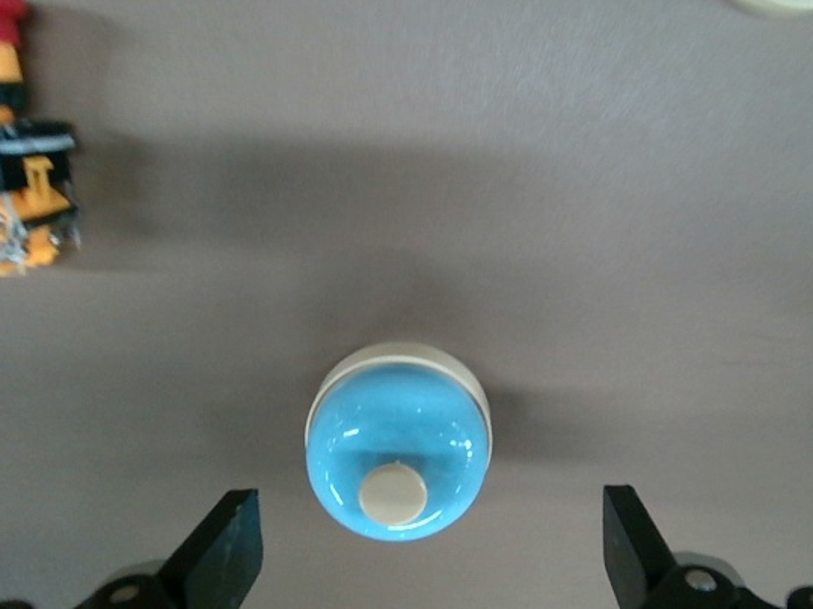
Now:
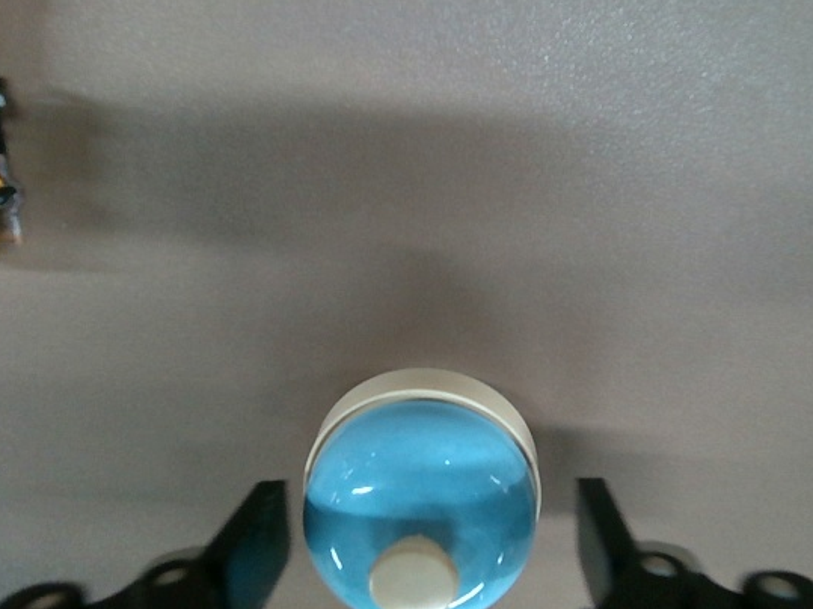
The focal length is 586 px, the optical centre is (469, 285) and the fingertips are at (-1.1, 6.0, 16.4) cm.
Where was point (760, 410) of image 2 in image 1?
[661, 368]
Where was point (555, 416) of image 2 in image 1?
[503, 377]
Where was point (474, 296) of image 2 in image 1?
[437, 284]
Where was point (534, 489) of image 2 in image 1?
[487, 433]
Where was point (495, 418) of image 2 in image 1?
[455, 378]
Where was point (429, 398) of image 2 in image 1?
[403, 362]
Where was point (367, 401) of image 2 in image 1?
[355, 366]
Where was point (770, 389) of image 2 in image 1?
[667, 352]
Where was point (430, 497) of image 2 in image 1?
[405, 436]
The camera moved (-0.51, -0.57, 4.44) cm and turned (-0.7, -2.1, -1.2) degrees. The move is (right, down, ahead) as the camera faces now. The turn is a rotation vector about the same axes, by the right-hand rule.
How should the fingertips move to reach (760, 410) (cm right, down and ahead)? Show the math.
In image 1: (661, 368)
Lens distortion: small
Corrected for the turn = (661, 368) rotated by (0.7, 2.1, 1.2) degrees = (683, 366)
Disparity in x = 683 − 760 = -77 px
Pixels from centre = 683 − 469 = 214 px
Depth = (focal length × move right − pixels from centre × move ahead) / disparity = (586 × (-0.51) − 214 × 4.44) / (-77) = (-298.86 − 950.16) / (-77) = -1249.02 / (-77) = 16.2 cm
Right of the camera = (x − centre x) × depth / focal length = (760 − 469) × 16.2 / 586 = 8.0 cm
Down from the camera = (y − centre y) × depth / focal length = (410 − 285) × 16.2 / 586 = 3.5 cm
Offset = (right, down, depth) − fingertips = (8.0, 3.5, 16.2) − (-1.1, 6.0, 16.4) = (9.1, -2.5, -0.2) cm
If I closed now, would that point be between the fingertips? no
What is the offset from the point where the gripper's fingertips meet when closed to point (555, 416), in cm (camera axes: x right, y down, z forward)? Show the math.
In image 1: (503, 377)
Lens distortion: small
Corrected for the turn = (503, 377) rotated by (0.7, 2.1, 1.2) degrees = (523, 371)
Disparity in y = 371 − 416 = -45 px
Pixels from centre = 371 − 285 = 86 px
Depth = (focal length × move down − pixels from centre × move ahead) / disparity = (586 × (-0.57) − 86 × 4.44) / (-45) = (-334.02 − 381.84) / (-45) = -715.86 / (-45) = 15.9 cm
Right of the camera = (x − centre x) × depth / focal length = (555 − 469) × 15.9 / 586 = 2.3 cm
Down from the camera = (y − centre y) × depth / focal length = (416 − 285) × 15.9 / 586 = 3.6 cm
Offset = (right, down, depth) − fingertips = (2.3, 3.6, 15.9) − (-1.1, 6.0, 16.4) = (3.4, -2.4, -0.5) cm
If I closed now, would that point be between the fingertips? no
